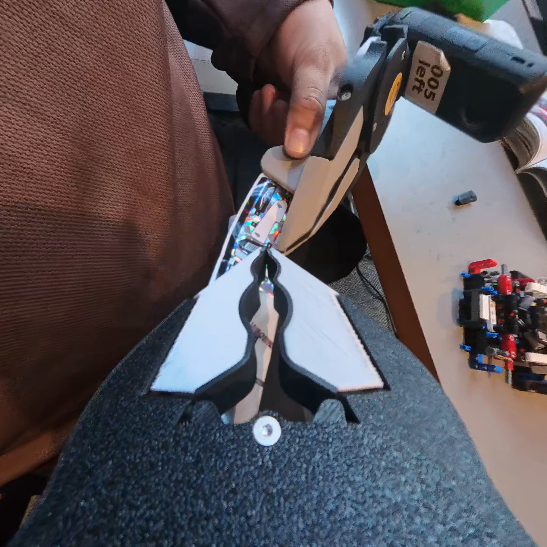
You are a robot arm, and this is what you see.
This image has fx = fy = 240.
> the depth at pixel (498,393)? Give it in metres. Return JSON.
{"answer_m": 0.267}
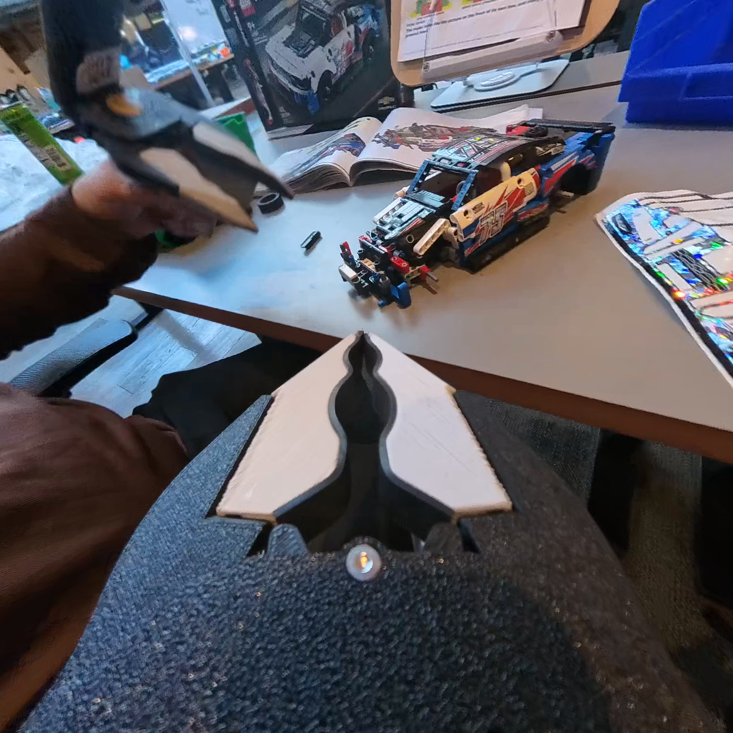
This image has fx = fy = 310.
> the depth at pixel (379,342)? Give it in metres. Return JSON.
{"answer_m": 0.125}
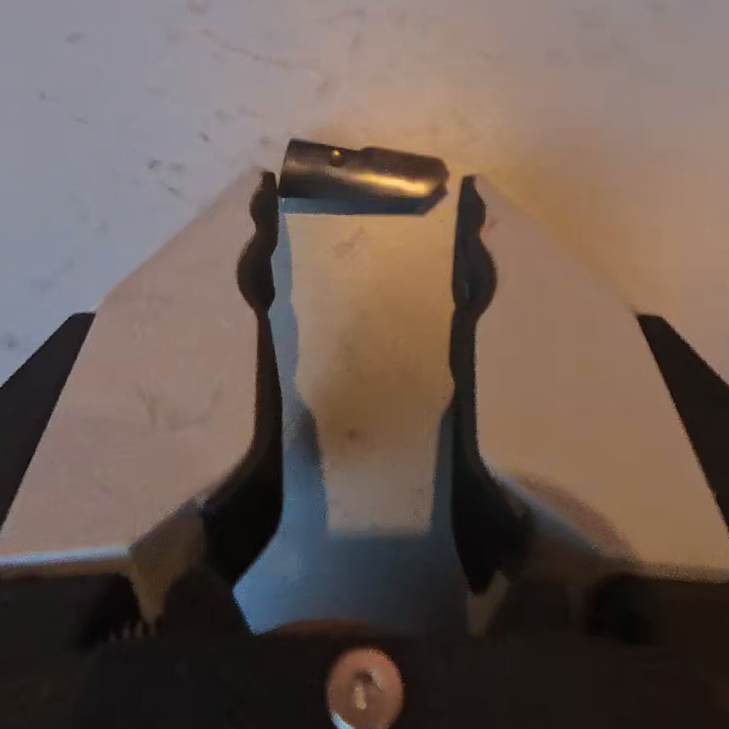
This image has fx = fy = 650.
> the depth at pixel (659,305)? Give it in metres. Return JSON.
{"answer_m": 0.146}
